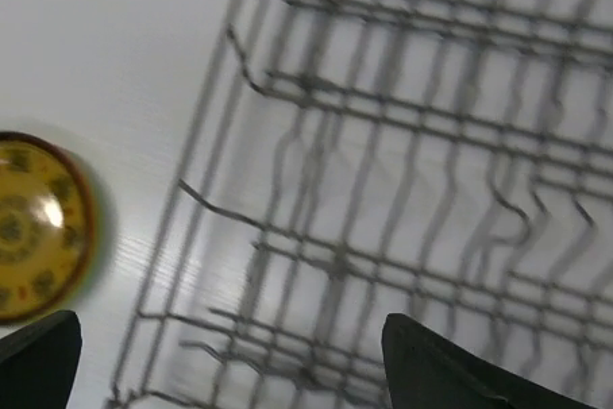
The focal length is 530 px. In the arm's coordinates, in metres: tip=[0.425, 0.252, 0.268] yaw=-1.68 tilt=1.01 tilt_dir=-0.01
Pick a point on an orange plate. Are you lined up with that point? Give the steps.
Orange plate: pixel (4, 232)
Where the gripper would land if lowered vertically: (296, 326)
Gap right in the picture ≈ -0.225 m
Gap up in the picture ≈ 0.073 m
Picture right, in the arm's axes = (cos(yaw), sin(yaw)) = (cos(-1.68), sin(-1.68)) = (-0.109, -0.994)
Picture up, in the arm's axes = (-sin(yaw), cos(yaw)) = (0.994, -0.109)
Move = gap right × picture right + gap up × picture up = -0.225 × (-0.109, -0.994) + 0.073 × (0.994, -0.109) = (0.097, 0.216) m
New position = tip + move = (0.425, 0.252) + (0.097, 0.216) = (0.522, 0.468) m
Length of the move = √(0.097² + 0.216²) = 0.237 m
Lined up (within 0.02 m)? 0.237 ≥ 0.02, so no
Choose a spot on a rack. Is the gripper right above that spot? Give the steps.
Rack: pixel (428, 138)
Where the gripper would land if lowered vertically: (296, 326)
Gap right in the picture ≈ 0.099 m
Gap up in the picture ≈ 0.136 m
Picture right, in the arm's axes = (cos(yaw), sin(yaw)) = (cos(-1.68), sin(-1.68)) = (-0.109, -0.994)
Picture up, in the arm's axes = (-sin(yaw), cos(yaw)) = (0.994, -0.109)
Move = gap right × picture right + gap up × picture up = 0.099 × (-0.109, -0.994) + 0.136 × (0.994, -0.109) = (0.124, -0.113) m
New position = tip + move = (0.425, 0.252) + (0.124, -0.113) = (0.549, 0.139) m
Length of the move = √(0.124² + (-0.113)²) = 0.168 m
Lined up (within 0.02 m)? 0.168 ≥ 0.02, so no
